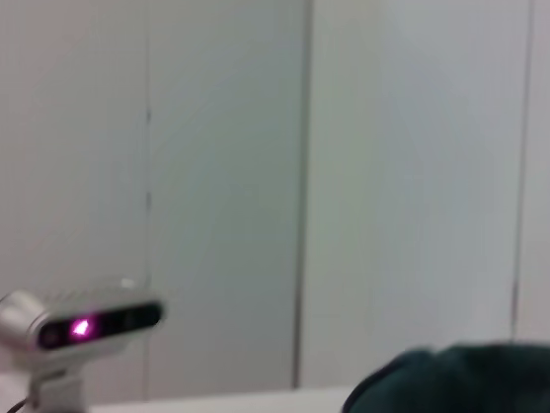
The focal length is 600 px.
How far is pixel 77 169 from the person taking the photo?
1.330 m

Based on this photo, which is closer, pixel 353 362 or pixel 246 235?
pixel 353 362

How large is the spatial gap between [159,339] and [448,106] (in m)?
0.886

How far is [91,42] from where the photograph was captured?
1335 millimetres

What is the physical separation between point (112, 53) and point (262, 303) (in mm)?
666

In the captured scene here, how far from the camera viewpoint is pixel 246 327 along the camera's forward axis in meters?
1.425

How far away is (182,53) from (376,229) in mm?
655

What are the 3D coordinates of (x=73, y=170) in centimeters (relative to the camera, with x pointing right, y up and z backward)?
(-44.2, 7.9, -132.9)

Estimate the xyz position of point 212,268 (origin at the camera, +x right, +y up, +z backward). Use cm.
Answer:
(-14.6, -14.5, -140.4)

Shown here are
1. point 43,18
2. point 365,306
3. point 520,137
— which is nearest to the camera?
point 520,137

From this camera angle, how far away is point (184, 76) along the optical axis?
1.377 meters

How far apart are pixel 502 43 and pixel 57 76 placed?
38.15 inches

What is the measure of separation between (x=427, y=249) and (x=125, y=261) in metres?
0.756

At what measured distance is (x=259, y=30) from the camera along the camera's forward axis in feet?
4.610

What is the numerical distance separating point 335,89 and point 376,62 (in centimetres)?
21.2

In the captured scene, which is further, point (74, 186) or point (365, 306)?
point (74, 186)

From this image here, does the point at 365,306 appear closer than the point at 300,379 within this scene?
Yes

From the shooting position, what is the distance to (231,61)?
139.7 centimetres

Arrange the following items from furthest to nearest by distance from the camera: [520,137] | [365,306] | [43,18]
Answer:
[43,18] → [365,306] → [520,137]

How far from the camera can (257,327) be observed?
143.0 centimetres

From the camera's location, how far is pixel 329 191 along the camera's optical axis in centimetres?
126.3

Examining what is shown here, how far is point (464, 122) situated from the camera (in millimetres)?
762

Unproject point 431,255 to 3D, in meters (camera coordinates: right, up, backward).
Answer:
(0.220, -0.069, -0.842)
